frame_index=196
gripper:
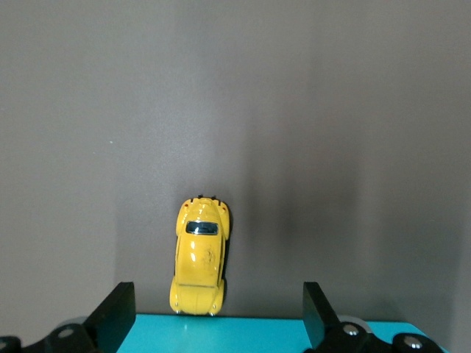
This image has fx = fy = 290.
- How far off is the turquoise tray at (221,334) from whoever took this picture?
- about 23.9 cm
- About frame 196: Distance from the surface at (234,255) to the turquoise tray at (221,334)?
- about 6.8 cm
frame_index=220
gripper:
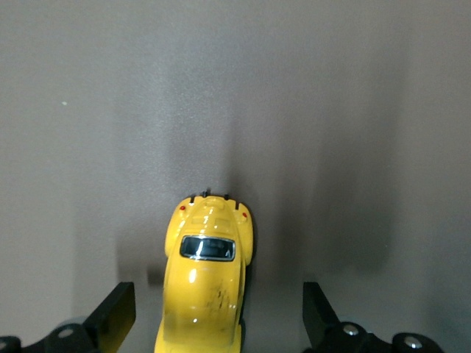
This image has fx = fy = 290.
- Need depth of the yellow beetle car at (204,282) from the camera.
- about 13.1 cm
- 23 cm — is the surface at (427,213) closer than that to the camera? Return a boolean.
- true
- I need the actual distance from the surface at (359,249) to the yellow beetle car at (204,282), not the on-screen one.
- about 9.4 cm
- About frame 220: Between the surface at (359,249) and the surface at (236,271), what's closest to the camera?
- the surface at (236,271)
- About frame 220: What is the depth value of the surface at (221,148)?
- about 15.9 cm
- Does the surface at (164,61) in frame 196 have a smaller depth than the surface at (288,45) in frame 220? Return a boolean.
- false
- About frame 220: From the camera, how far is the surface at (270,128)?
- about 15.8 cm
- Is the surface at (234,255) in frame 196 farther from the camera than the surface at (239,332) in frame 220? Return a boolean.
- true
